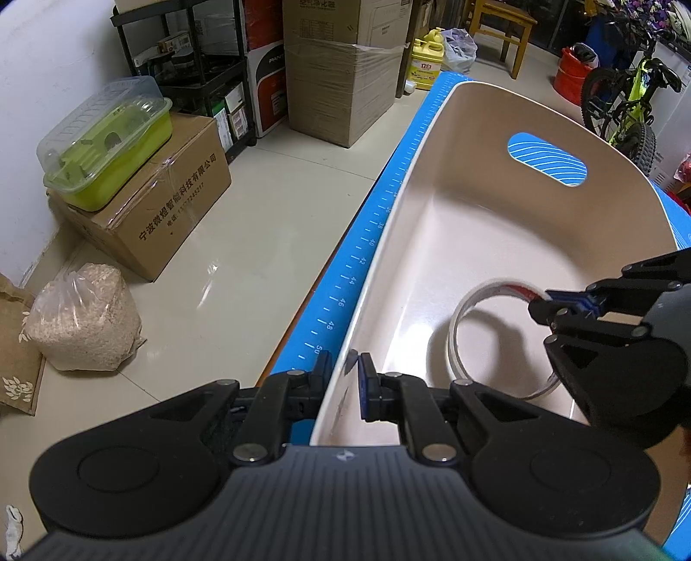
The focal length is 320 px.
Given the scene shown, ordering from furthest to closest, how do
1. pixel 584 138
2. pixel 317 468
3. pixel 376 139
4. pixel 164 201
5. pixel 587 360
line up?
pixel 376 139, pixel 164 201, pixel 584 138, pixel 587 360, pixel 317 468

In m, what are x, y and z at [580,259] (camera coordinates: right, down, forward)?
(0.234, -0.024, 0.262)

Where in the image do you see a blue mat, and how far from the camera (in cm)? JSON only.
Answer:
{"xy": [346, 268], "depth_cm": 25.1}

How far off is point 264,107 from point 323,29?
1.142 feet

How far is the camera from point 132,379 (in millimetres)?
616

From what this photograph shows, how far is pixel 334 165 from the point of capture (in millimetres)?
962

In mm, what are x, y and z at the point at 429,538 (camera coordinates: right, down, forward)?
(12, 38, 35)

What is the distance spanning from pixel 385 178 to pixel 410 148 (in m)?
0.063

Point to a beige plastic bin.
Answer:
(432, 173)

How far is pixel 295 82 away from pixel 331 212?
44.9 centimetres

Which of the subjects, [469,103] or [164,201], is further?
[164,201]

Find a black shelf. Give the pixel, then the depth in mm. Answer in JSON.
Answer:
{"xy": [199, 65], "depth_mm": 636}

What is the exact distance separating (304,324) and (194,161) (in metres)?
0.681

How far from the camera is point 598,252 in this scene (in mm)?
241

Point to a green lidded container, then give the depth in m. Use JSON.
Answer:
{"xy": [108, 147], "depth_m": 0.515}

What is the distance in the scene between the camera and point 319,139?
101.7cm

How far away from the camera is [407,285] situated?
242 millimetres

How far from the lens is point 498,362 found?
0.218 meters

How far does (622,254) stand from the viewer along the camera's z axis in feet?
0.677

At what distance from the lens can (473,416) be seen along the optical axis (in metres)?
0.069

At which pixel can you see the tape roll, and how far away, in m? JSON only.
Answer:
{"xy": [464, 307], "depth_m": 0.220}

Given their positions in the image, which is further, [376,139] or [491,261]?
[376,139]

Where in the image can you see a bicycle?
(626, 104)
